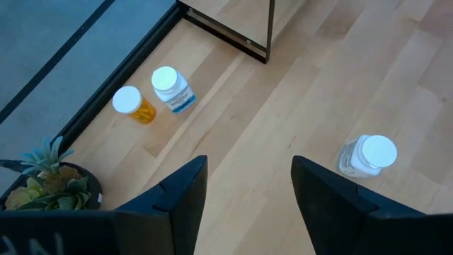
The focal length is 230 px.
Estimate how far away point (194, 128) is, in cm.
39.5
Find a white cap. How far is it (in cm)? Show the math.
Location: (126, 102)
Opposite edges: (112, 99), (141, 99)
Size in the image = 141 - 112 = 29 px
Actual size: about 4.6 cm
Distance from the camera = focal length * actual size / size in the image = 230 * 4.6 / 29 = 36.5 cm
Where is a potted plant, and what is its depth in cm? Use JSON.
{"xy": [55, 186], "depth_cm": 29.1}
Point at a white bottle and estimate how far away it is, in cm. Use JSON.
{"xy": [370, 152], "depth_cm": 27.2}
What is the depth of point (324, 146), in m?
0.362
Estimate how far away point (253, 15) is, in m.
0.391
